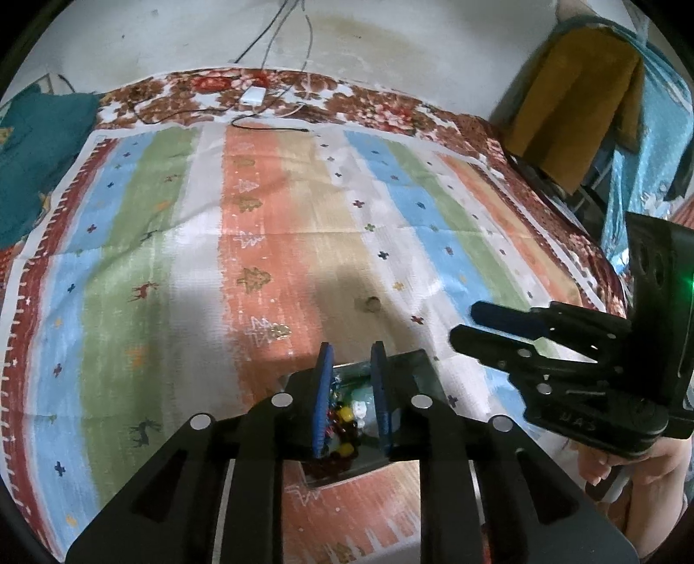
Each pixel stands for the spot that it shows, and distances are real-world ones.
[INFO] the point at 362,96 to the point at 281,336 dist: 36.1 in
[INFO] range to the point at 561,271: 24.2 in
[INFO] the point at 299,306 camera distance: 12.1 in
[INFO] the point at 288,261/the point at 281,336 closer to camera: the point at 281,336
